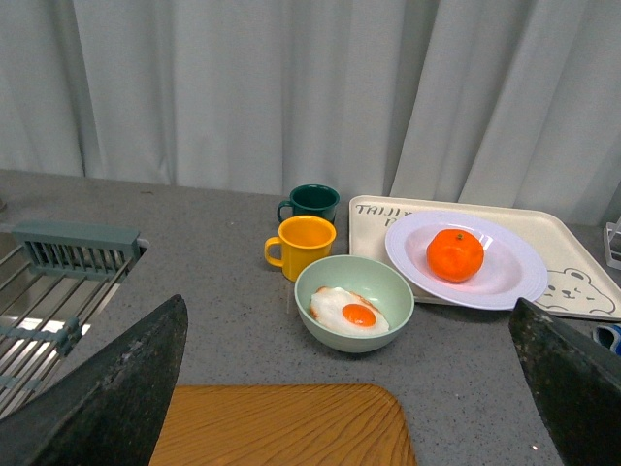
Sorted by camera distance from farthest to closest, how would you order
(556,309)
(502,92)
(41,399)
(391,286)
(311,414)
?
1. (502,92)
2. (556,309)
3. (391,286)
4. (311,414)
5. (41,399)

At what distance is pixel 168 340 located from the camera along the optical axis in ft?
0.284

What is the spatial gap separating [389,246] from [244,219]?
10.14 inches

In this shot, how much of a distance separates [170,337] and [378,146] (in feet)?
2.071

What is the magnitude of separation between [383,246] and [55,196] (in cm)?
60.6

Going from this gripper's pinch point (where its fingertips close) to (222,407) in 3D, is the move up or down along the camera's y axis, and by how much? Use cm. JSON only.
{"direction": "down", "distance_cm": 14.0}

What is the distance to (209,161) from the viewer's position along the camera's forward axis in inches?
28.67

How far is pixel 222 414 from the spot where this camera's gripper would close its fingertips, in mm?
306

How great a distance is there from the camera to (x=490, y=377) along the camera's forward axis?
0.422 m

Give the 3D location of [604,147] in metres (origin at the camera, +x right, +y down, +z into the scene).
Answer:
(0.484, -0.151, 0.630)

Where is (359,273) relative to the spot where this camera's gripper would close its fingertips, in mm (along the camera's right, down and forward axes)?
(53, 26, 394)

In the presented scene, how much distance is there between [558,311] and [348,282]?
0.949ft

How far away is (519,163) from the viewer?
0.659 metres

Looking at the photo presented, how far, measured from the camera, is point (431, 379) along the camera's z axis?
0.417 m

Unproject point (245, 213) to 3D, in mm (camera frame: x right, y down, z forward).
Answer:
(-114, -46, 694)

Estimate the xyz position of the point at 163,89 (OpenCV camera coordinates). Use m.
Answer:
(-0.256, -0.260, 0.673)

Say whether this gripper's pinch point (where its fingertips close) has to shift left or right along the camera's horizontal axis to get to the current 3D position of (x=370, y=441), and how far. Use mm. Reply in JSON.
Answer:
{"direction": "right", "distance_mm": 43}

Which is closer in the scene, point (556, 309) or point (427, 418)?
point (427, 418)

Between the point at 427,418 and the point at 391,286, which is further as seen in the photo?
the point at 391,286

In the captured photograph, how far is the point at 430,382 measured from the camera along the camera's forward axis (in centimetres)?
41.3

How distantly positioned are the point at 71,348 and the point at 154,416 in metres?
0.484

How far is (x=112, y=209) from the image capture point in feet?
2.255

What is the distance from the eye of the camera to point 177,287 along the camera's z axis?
0.521 metres

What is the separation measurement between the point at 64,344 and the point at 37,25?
519 mm

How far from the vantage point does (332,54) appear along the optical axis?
0.603m

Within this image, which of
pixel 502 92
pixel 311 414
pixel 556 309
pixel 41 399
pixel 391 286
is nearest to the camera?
pixel 41 399

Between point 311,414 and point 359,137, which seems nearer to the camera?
point 311,414
